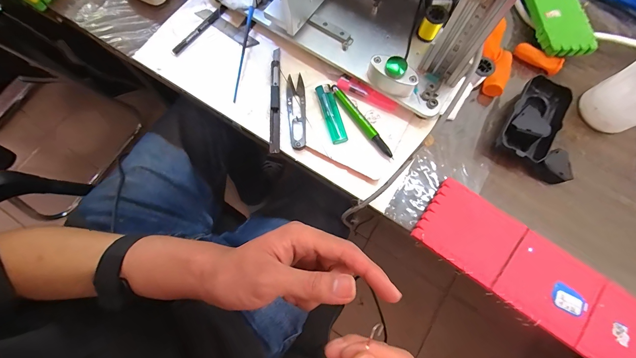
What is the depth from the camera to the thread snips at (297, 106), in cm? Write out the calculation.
Edge pixels: (299, 73), (301, 149)
Real span across the view ≈ 9.4 cm
Span in pixels = √((301 - 299)² + (149 - 73)²) = 76 px
Focal length ≈ 280 px
Depth = focal length × real span / span in pixels = 280 × 9.4 / 76 = 34.6 cm
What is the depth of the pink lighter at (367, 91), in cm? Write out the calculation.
Edge pixels: (338, 79), (396, 109)
Real span across the view ≈ 8.1 cm
Span in pixels = √((396 - 338)² + (109 - 79)²) = 65 px
Depth = focal length × real span / span in pixels = 280 × 8.1 / 65 = 34.9 cm
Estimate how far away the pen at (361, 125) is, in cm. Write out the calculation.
Edge pixels: (331, 86), (391, 158)
Real span across the view ≈ 11.3 cm
Span in pixels = √((391 - 331)² + (158 - 86)²) = 94 px
Depth = focal length × real span / span in pixels = 280 × 11.3 / 94 = 33.7 cm
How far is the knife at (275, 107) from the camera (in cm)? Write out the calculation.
Edge pixels: (275, 49), (274, 153)
Real span across the view ≈ 12.9 cm
Span in pixels = √((275 - 274)² + (153 - 49)²) = 104 px
Depth = focal length × real span / span in pixels = 280 × 12.9 / 104 = 34.7 cm
